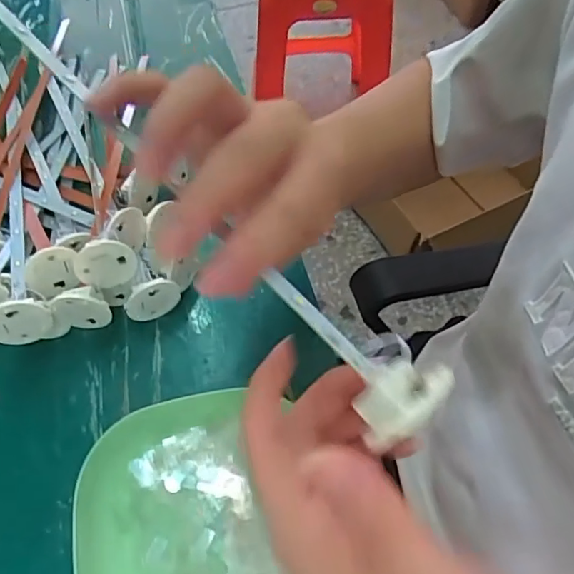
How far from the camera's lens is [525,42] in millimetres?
301

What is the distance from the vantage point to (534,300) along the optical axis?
0.921 ft

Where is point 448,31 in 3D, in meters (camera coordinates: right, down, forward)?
(0.469, -0.751, 1.613)

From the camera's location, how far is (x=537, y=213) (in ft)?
0.906

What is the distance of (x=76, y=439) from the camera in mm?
327

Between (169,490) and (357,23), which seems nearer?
(169,490)

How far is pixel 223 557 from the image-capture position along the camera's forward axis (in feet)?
0.962

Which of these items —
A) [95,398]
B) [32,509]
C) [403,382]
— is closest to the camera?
[403,382]

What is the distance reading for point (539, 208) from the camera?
0.275 meters

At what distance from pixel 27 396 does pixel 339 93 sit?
137.9 centimetres

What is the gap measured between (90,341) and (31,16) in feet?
1.361

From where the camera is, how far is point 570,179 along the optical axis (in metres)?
0.253

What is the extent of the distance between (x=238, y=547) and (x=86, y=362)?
0.155 m

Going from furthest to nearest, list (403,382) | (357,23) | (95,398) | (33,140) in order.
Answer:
(357,23) → (33,140) → (95,398) → (403,382)

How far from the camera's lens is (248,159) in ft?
0.672

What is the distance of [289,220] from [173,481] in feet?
0.619

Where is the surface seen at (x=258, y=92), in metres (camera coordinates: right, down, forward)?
(-0.068, -0.449, 1.223)

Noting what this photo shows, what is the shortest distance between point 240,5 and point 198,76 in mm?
1700

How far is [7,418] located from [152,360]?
0.099m

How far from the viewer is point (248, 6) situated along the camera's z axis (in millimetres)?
1675

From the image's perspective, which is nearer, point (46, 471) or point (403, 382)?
point (403, 382)

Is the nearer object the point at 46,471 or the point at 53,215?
the point at 46,471

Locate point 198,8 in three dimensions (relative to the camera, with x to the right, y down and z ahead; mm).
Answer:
(-94, -294, 552)
